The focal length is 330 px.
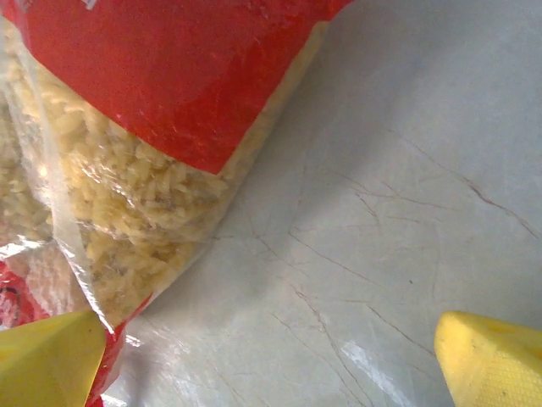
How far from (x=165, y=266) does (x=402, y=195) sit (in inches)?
3.55

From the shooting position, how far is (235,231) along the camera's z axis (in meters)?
0.141

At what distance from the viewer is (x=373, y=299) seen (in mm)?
119

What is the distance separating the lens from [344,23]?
11.8 centimetres

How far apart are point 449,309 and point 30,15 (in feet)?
0.535

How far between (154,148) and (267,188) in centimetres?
4.8

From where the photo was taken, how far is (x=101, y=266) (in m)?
0.115

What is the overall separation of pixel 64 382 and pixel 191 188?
6.3 cm

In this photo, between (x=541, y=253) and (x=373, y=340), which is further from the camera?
(x=373, y=340)

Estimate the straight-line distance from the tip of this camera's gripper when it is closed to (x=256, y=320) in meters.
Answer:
0.048

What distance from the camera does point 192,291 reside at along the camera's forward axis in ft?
0.496

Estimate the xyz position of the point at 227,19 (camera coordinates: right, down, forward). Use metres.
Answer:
(-0.010, -0.049, 0.088)

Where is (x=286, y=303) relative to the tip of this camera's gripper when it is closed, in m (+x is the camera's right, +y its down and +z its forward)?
(0.007, 0.005, 0.040)

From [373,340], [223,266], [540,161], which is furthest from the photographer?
[223,266]

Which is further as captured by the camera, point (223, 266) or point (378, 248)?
point (223, 266)

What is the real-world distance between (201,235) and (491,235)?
0.100 metres

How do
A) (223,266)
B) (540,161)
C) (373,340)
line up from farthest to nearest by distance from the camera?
1. (223,266)
2. (373,340)
3. (540,161)

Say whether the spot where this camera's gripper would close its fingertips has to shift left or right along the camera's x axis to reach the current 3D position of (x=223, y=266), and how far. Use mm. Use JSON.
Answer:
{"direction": "left", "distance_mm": 19}

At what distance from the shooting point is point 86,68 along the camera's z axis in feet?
0.317

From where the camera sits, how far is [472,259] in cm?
10.6

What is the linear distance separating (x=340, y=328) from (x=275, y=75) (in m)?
0.092

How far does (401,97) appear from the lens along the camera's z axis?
112mm

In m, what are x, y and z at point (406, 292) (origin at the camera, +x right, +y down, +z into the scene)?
(0.048, 0.030, 0.115)

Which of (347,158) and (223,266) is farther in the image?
(223,266)

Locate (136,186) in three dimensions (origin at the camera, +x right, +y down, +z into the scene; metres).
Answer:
(-0.042, -0.006, 0.108)

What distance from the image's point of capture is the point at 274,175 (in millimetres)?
132

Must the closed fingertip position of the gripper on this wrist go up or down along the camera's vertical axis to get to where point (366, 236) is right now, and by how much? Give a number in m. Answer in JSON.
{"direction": "up", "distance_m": 0.024}
